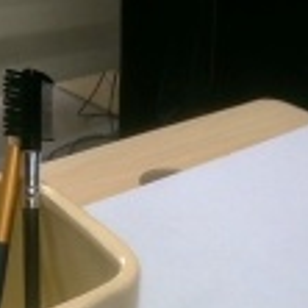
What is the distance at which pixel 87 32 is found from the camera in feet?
5.92

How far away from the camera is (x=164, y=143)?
56.8cm

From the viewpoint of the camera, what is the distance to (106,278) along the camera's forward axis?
192 mm

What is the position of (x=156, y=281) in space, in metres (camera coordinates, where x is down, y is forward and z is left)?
(0.076, 0.351, -0.002)

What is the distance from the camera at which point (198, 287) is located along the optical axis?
0.35 metres

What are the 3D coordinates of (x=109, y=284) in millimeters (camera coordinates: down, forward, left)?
(38, 173, 13)

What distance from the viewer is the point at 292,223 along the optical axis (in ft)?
1.39

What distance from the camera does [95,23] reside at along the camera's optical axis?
181.6 centimetres

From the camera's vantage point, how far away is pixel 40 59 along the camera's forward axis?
172.1cm

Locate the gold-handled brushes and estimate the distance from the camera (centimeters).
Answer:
[9,192], 21.7 centimeters

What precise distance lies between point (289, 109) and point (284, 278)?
0.34 metres

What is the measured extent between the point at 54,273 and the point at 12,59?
1498mm

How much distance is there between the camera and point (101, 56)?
74.35 inches

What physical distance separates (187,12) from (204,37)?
0.293ft

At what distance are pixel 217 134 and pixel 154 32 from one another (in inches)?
33.91
